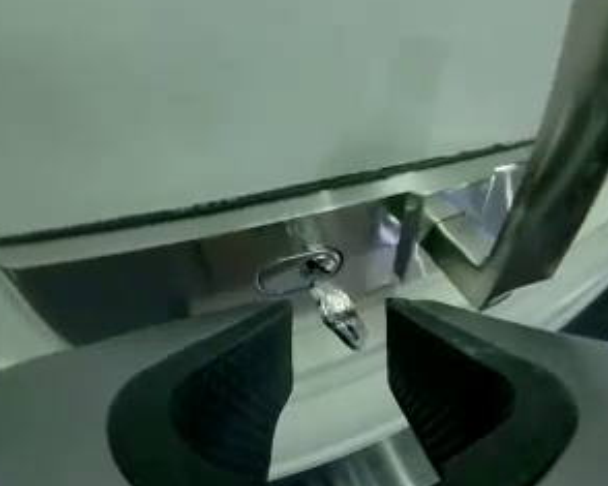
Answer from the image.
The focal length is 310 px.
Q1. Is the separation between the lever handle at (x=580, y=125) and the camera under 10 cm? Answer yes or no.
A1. Yes.

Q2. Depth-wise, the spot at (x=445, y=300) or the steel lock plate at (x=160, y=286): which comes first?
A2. The steel lock plate at (x=160, y=286).

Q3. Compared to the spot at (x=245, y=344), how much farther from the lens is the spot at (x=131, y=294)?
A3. Roughly 3 cm.

